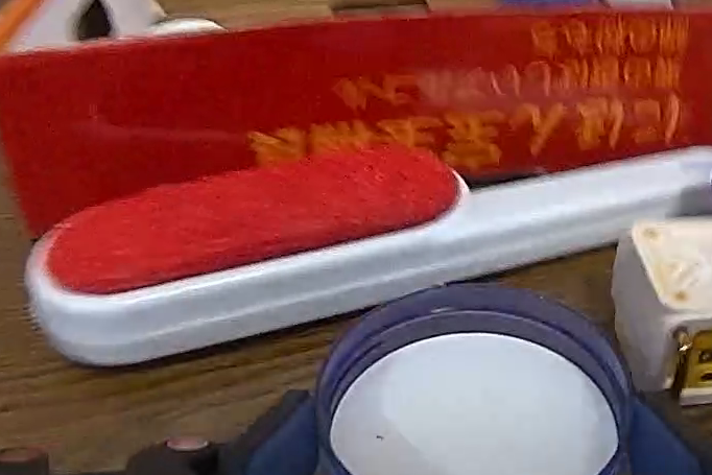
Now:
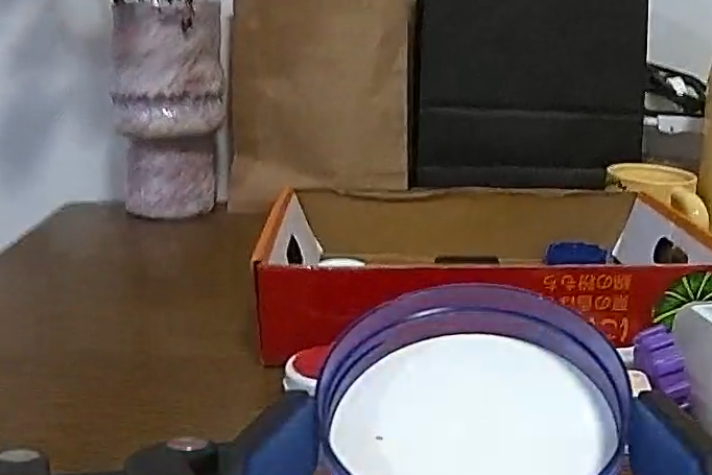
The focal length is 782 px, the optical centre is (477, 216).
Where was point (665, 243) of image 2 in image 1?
out of view
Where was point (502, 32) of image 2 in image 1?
out of view
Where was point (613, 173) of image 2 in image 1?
out of view
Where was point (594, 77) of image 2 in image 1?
out of view
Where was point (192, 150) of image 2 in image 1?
out of view
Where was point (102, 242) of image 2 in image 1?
out of view
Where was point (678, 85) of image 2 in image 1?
out of view
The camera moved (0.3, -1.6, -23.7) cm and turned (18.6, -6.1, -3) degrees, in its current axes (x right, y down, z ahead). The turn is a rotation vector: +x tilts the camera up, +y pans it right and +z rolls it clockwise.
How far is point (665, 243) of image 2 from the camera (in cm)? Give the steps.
Match in image 1: out of view, so can't triangulate
Estimated depth ≈ 65.0 cm
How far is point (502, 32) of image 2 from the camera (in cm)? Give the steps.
Match in image 1: out of view, so can't triangulate
Estimated depth ≈ 82.4 cm
